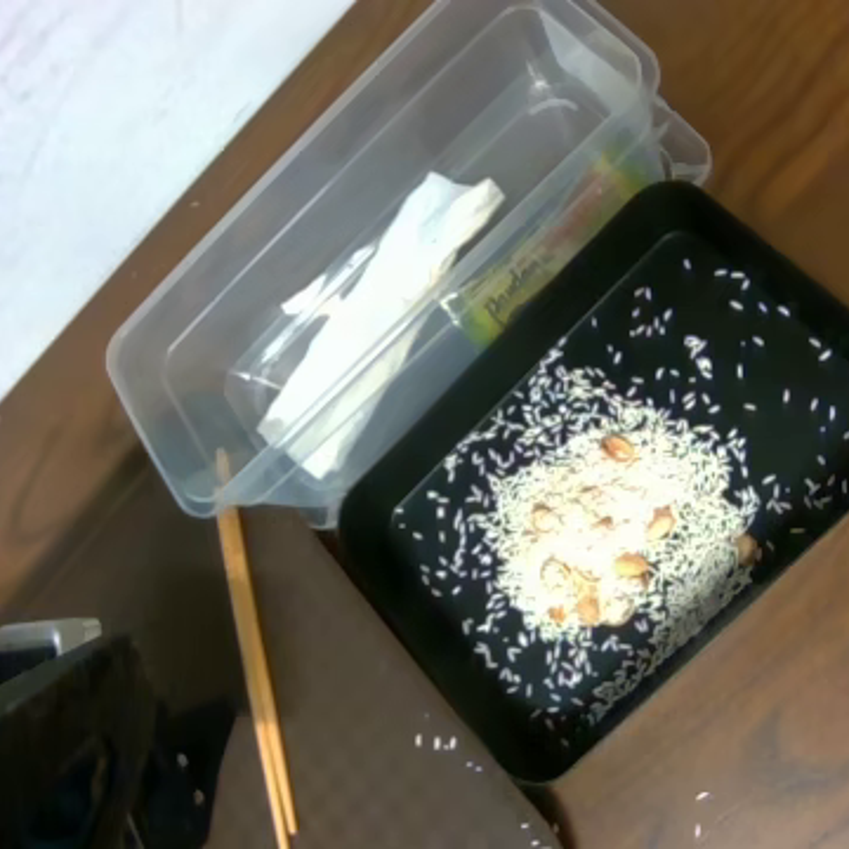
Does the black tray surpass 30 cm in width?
Nope

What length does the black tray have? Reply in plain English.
It comes to about 28.7 cm.

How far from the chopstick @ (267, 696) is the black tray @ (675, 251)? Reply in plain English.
Around 35.6 cm.

